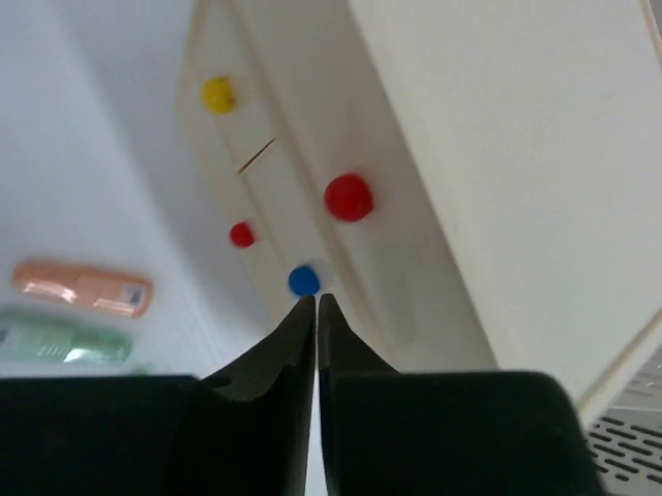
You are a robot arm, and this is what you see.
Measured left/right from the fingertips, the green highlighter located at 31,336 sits 18.8 cm to the left.
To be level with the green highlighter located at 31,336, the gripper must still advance 4.5 cm.
